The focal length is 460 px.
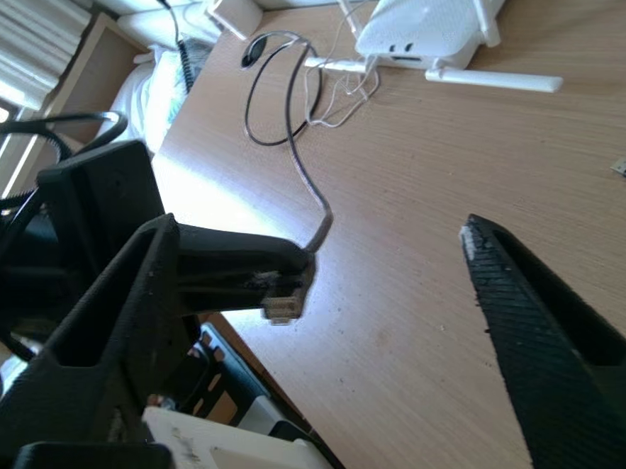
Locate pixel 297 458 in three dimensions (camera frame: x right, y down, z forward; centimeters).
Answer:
(-1.6, 22.5, 45.9)

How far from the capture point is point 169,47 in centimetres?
182.1

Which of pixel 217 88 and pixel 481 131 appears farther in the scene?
pixel 217 88

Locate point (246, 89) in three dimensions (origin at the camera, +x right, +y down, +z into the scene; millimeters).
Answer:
(-142, -307, 969)

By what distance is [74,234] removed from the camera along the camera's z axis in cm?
17.3

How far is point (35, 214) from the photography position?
0.634 feet

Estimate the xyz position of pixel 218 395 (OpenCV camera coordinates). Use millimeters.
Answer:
(-145, 246, 694)

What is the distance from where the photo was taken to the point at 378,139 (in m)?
0.61

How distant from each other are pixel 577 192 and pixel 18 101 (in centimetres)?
254.5

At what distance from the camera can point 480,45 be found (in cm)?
54.7

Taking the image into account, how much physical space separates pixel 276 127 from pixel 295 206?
19.9 centimetres

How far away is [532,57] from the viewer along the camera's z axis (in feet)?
1.61

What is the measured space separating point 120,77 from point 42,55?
0.35 m

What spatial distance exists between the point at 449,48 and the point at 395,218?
0.20 meters

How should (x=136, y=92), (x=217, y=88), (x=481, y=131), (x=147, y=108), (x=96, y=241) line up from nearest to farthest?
(x=96, y=241), (x=481, y=131), (x=217, y=88), (x=147, y=108), (x=136, y=92)

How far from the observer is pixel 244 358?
0.70 meters

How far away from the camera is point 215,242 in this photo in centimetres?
18.0

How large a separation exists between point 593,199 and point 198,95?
0.98m

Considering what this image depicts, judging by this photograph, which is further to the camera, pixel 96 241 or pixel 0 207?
pixel 0 207

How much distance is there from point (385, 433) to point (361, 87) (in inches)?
18.54

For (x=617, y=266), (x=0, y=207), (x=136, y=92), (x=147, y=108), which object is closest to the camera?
(x=0, y=207)

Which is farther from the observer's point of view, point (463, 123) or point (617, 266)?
point (463, 123)

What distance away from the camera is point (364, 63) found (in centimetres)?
65.3
